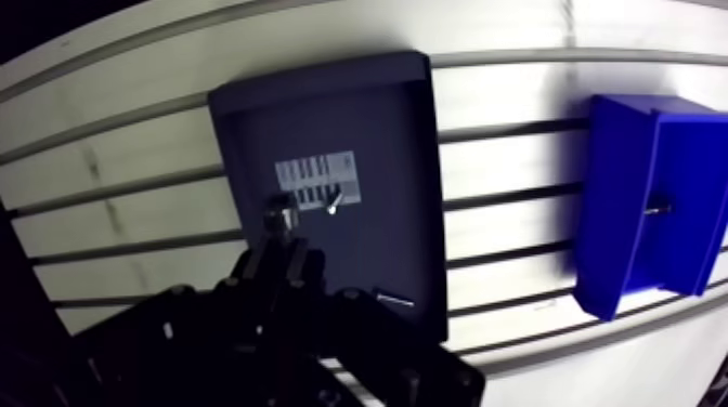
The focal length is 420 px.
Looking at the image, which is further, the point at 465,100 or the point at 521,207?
the point at 521,207

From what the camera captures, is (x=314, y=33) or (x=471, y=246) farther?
(x=471, y=246)

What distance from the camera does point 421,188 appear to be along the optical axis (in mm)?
272

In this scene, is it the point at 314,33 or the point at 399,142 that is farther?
the point at 399,142

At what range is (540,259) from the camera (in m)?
0.31

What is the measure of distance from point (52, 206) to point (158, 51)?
0.556 ft

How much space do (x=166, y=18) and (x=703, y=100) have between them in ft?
1.35

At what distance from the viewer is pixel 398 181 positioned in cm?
26.9

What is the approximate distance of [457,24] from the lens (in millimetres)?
229

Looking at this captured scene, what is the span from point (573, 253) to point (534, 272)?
0.04 m

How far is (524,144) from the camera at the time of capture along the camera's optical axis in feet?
0.87

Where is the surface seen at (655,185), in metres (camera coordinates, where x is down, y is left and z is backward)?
(-0.024, -0.246, -0.281)

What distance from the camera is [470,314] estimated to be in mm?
333

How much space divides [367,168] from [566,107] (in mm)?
144

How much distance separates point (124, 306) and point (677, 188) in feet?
1.58

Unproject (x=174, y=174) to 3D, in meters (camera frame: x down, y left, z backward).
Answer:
(-0.028, 0.131, -0.274)

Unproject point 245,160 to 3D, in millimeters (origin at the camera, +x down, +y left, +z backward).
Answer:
(-34, 73, -257)

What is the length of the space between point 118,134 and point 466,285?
0.28 m

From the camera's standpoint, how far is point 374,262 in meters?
0.30

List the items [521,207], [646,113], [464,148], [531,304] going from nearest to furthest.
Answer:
[646,113], [464,148], [521,207], [531,304]

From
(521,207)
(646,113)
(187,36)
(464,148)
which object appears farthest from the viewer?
(521,207)

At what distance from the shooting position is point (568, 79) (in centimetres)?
24.5

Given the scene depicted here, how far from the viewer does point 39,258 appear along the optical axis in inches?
11.92
